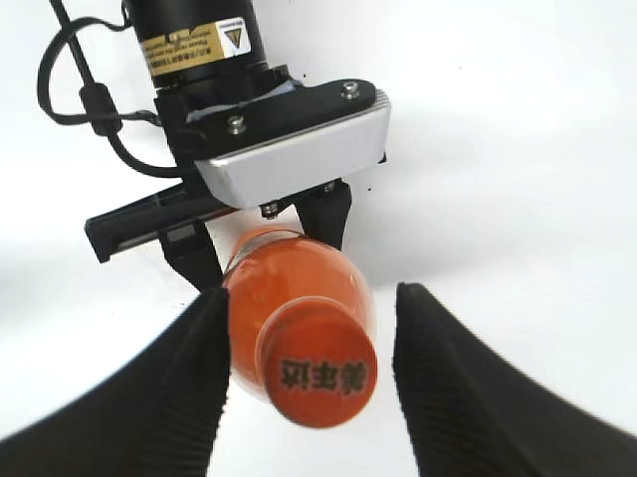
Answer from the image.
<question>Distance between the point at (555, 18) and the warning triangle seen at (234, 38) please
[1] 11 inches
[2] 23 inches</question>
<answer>1</answer>
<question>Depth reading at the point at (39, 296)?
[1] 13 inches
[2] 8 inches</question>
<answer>1</answer>
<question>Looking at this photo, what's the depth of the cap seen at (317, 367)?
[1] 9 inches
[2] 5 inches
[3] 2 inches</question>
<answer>2</answer>
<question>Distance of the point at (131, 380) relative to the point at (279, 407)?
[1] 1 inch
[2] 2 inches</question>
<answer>2</answer>
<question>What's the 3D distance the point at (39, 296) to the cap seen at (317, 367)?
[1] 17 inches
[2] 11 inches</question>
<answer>2</answer>
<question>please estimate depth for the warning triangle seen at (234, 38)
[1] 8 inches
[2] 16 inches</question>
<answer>1</answer>
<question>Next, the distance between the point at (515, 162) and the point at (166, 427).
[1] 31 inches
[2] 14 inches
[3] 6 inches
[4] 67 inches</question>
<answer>2</answer>
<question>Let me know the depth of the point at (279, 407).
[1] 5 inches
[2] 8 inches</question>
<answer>1</answer>
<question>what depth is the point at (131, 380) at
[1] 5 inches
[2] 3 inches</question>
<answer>2</answer>
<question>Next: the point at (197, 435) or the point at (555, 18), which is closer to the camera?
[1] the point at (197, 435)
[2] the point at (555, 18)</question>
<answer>1</answer>
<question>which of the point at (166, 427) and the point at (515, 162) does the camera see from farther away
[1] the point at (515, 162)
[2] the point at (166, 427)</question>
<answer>1</answer>
